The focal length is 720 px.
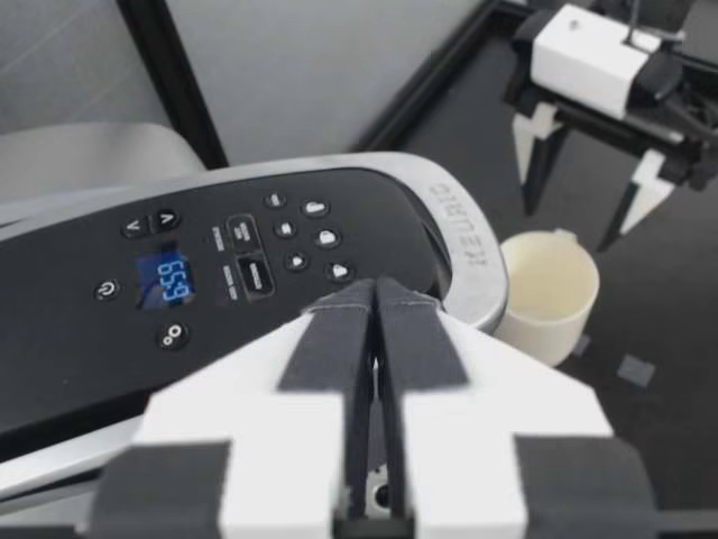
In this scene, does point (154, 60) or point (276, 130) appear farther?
point (276, 130)

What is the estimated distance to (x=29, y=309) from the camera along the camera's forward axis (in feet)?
0.791

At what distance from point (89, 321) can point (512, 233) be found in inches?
15.70

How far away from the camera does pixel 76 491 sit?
0.214 metres

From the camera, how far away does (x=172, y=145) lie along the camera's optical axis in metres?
0.329

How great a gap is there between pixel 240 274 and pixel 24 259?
79 mm

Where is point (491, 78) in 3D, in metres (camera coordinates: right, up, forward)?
(0.105, 0.177, 0.675)

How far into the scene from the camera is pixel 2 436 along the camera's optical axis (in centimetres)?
21.6

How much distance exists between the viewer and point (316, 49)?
551 mm

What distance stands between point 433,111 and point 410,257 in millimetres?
429

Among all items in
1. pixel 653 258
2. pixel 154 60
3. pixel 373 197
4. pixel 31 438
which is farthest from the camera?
pixel 653 258

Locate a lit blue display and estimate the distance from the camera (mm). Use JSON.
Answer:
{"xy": [172, 280], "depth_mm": 246}

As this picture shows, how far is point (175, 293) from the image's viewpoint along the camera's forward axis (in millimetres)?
243

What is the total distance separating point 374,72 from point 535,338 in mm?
291

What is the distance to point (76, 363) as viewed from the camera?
0.228 metres

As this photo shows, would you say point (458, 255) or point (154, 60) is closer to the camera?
point (458, 255)

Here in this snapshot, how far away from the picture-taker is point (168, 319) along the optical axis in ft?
0.777

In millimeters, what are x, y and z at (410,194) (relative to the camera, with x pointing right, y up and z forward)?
(12, 28, 283)
